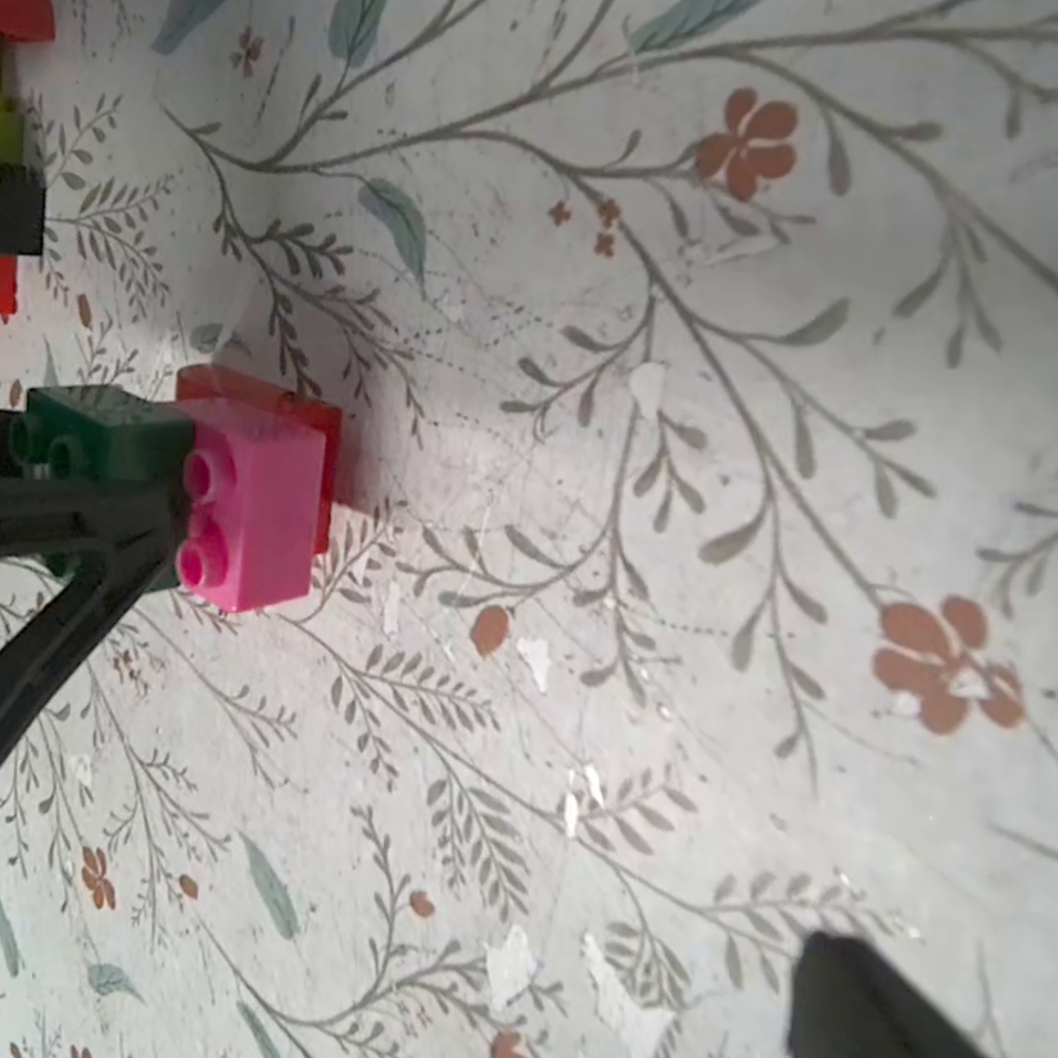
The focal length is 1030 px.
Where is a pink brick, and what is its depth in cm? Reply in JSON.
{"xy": [257, 457], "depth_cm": 19.2}
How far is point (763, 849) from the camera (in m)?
0.16
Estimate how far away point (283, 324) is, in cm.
23.9
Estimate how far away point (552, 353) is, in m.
0.19
